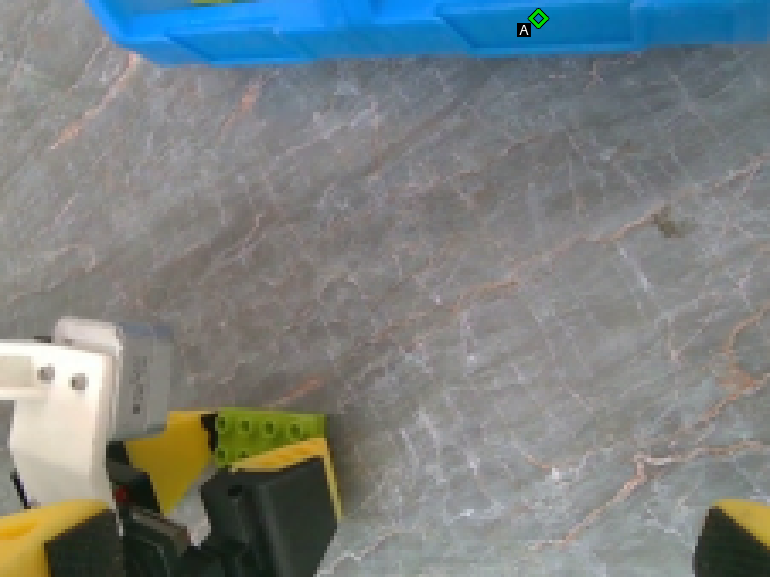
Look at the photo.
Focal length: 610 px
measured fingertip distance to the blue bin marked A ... 19.3 cm
